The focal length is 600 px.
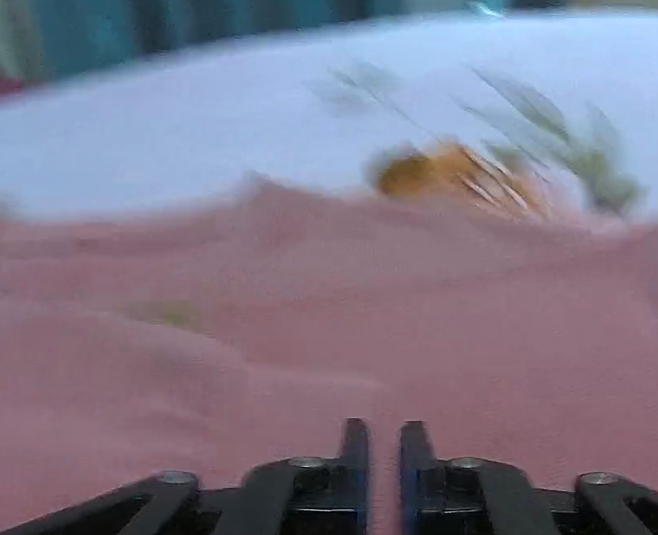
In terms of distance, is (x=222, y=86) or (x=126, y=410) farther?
(x=222, y=86)

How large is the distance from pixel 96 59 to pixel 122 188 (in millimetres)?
1088

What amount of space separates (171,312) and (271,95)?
0.188 metres

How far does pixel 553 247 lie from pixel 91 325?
0.188 metres

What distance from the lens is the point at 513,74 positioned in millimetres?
357

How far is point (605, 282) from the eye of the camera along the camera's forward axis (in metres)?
0.212

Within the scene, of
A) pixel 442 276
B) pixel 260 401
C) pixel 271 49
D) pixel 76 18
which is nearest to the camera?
pixel 260 401

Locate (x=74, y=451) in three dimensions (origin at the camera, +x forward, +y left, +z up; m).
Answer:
(0.185, 0.087, -0.060)

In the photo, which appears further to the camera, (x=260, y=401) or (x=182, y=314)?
(x=182, y=314)

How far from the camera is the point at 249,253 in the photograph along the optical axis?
0.841ft

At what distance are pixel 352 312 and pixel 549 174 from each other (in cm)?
13.0

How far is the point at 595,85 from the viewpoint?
0.342 m

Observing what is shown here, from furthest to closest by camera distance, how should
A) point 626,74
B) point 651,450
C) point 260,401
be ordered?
point 626,74 → point 260,401 → point 651,450

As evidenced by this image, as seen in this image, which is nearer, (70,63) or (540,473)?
(540,473)

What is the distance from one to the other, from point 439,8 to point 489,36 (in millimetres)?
898

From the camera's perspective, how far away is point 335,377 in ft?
0.650

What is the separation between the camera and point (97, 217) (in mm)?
298

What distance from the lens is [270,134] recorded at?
1.096 feet

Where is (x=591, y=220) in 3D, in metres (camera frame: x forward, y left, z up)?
(0.249, -0.115, 0.021)

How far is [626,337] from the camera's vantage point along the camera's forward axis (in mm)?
191

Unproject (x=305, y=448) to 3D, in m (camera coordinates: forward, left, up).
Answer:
(0.178, 0.007, -0.054)

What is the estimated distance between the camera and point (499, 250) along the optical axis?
0.236m

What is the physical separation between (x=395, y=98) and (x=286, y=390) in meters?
0.211
